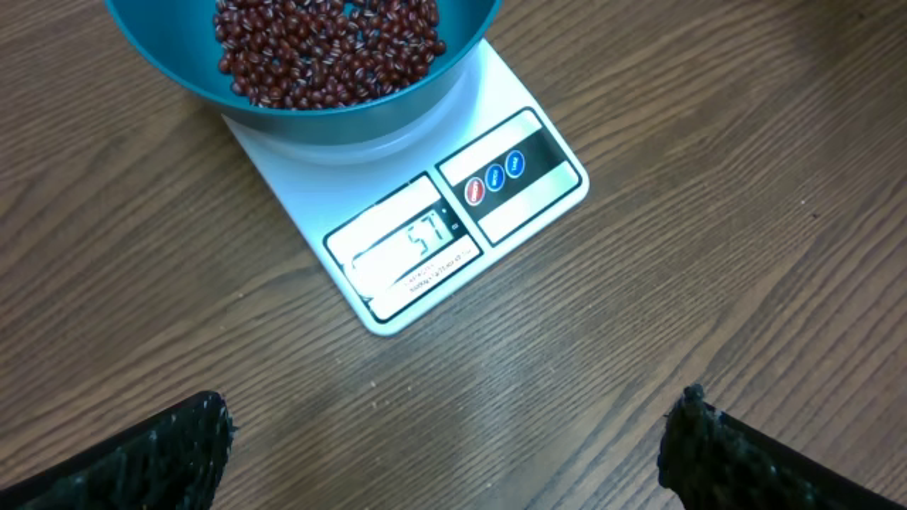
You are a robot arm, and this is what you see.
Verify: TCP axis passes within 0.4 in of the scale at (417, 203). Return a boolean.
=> False
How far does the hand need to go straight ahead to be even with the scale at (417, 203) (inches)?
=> 6.6 in
